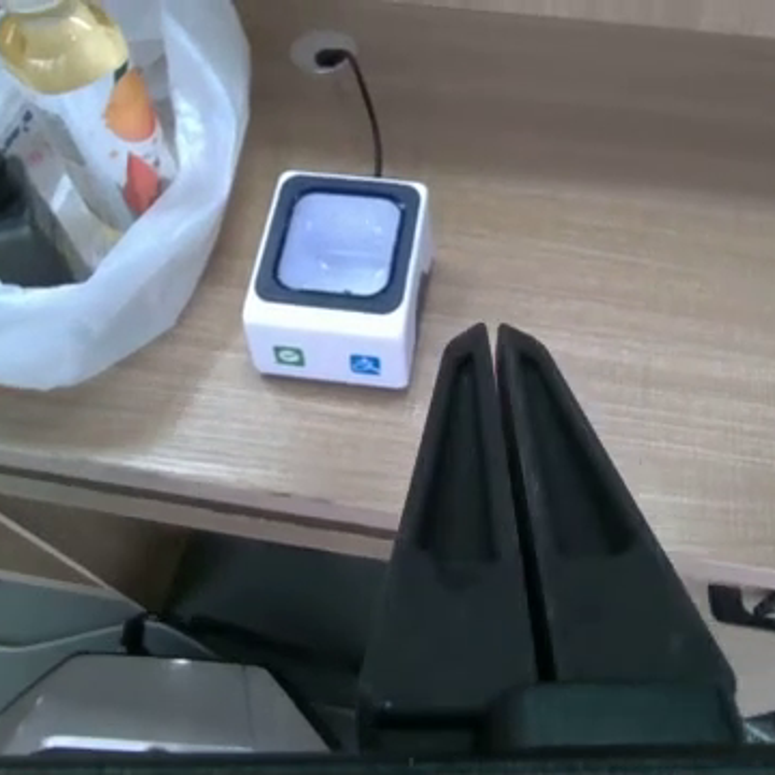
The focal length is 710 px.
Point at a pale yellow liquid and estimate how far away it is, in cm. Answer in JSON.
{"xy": [61, 44], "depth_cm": 36.5}
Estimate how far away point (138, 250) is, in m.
0.401
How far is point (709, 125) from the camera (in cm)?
53.7
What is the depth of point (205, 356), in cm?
42.5
